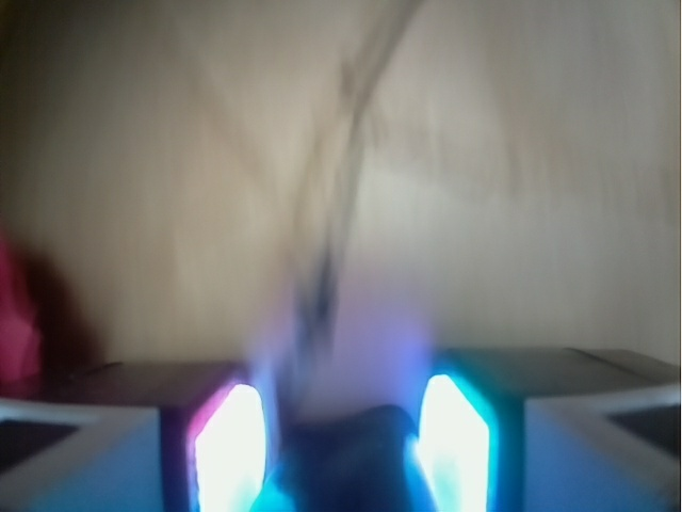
Can you tell how far the spot at (540, 211) is from the camera?
Options: 11 inches | 21 inches | 3 inches | 5 inches
-> 3 inches
What is the true 3D distance from the spot at (591, 190) to the spot at (458, 173)? A rough figure will do.
-> 1 inch
Report the depth value at the spot at (537, 180). A rough figure will do.
-> 3 inches
What is the distance between the camera and the spot at (562, 190)?
Options: 3 inches | 5 inches | 1 inch
-> 3 inches
distance from the spot at (579, 205) to the spot at (470, 196)?
Options: 1 inch | 2 inches | 4 inches
-> 1 inch
Estimate the camera's range to the spot at (458, 173). A rough figure will do.
-> 3 inches
